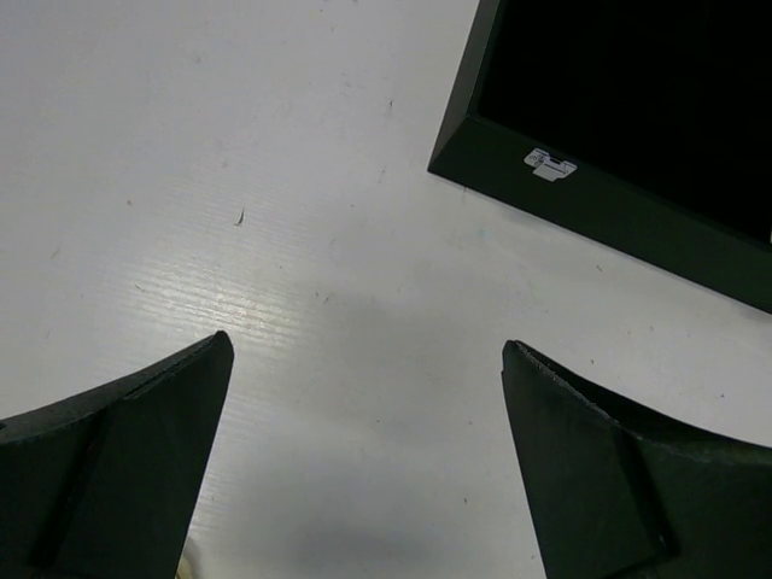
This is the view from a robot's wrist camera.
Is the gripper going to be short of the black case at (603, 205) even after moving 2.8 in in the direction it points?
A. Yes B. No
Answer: A. Yes
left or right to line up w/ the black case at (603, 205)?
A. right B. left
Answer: A. right
